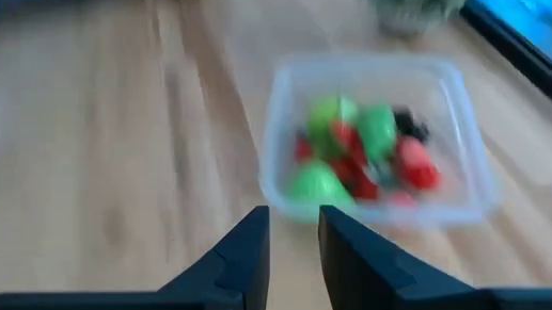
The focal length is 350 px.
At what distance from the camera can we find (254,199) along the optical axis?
1.050 feet

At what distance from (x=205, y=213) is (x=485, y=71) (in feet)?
1.163

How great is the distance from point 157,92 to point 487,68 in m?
0.386

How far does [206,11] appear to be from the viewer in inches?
19.42

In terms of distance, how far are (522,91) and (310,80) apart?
23.6 cm

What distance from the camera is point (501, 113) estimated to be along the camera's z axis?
374 mm

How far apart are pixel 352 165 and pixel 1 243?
0.322 meters

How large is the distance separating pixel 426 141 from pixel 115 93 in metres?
0.347

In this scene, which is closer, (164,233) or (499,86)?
(164,233)

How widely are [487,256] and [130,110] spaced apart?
0.376 m

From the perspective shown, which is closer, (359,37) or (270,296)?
(270,296)

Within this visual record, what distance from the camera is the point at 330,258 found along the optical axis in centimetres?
9.1

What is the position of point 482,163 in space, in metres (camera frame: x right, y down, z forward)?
(0.192, 0.008, 0.330)

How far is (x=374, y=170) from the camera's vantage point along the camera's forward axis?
12.23 inches

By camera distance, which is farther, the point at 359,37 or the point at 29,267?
the point at 359,37

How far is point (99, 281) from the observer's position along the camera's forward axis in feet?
0.913

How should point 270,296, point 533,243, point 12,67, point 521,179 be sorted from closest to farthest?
point 270,296
point 533,243
point 521,179
point 12,67

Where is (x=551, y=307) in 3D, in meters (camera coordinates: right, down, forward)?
(0.028, 0.016, 0.036)

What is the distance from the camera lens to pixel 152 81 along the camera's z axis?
413mm

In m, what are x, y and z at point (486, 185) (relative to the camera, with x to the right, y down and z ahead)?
(0.191, 0.028, 0.320)

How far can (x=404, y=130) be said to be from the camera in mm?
335

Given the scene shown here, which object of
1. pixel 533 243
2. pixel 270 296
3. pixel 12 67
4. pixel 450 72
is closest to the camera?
pixel 270 296

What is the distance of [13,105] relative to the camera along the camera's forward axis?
0.396 m
